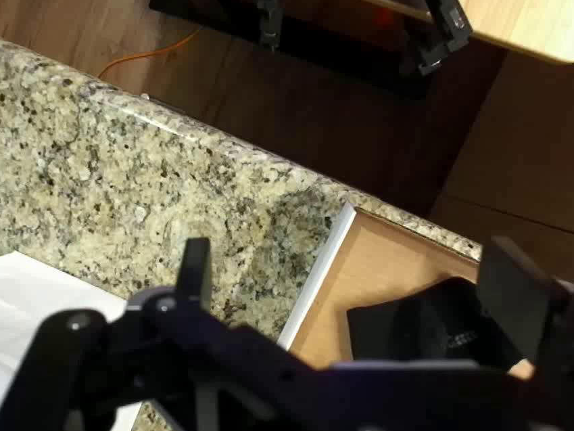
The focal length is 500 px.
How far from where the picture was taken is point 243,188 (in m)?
0.389

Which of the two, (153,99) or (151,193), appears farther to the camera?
(153,99)

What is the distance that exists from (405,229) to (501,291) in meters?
0.233

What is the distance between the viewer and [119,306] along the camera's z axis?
1.236 feet

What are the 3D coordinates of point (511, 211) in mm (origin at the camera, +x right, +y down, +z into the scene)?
(344, -7, 788)

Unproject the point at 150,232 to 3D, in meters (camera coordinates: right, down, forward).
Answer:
(-0.110, 0.014, 0.391)

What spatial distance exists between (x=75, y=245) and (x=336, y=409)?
14.34 inches

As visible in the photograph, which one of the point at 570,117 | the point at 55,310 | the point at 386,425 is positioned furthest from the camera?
the point at 570,117

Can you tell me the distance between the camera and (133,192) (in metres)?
0.387

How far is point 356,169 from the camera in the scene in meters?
1.228

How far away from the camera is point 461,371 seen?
100mm

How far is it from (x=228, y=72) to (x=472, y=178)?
602 mm

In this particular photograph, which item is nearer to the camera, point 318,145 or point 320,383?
point 320,383

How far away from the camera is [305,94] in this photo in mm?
1194

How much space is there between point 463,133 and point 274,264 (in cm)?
94.4

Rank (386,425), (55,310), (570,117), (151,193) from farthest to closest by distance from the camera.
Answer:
(570,117)
(151,193)
(55,310)
(386,425)

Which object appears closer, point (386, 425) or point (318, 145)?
point (386, 425)

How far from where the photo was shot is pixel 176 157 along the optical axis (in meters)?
0.385

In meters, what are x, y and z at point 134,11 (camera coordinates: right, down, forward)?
(-0.360, -0.483, 1.146)

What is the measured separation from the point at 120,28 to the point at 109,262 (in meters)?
0.935

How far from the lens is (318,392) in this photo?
8.1 centimetres

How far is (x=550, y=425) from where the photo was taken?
0.075 meters

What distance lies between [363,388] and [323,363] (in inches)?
12.88
